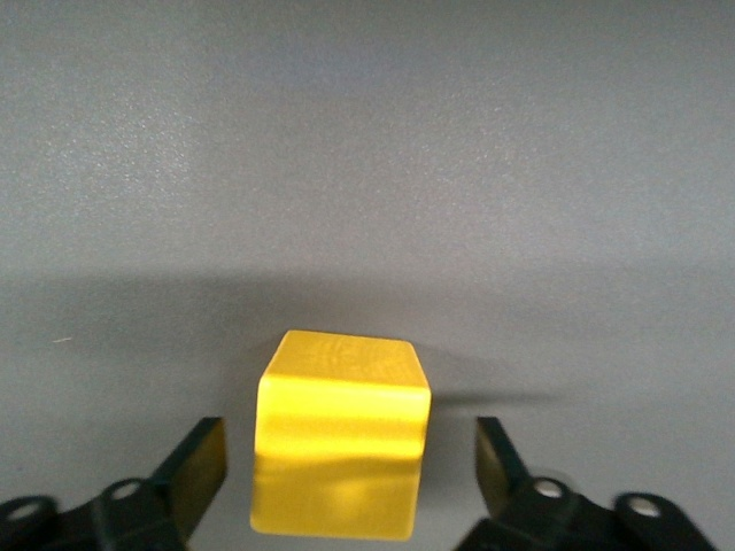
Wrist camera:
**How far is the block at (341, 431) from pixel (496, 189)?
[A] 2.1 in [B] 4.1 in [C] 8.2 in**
B

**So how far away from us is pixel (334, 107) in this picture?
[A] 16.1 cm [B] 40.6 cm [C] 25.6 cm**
A

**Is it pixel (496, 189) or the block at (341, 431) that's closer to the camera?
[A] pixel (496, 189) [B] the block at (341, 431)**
B

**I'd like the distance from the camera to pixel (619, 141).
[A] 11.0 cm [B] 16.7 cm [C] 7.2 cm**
B

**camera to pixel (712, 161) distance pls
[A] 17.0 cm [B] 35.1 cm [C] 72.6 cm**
A

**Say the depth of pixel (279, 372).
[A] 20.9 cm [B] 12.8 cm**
B

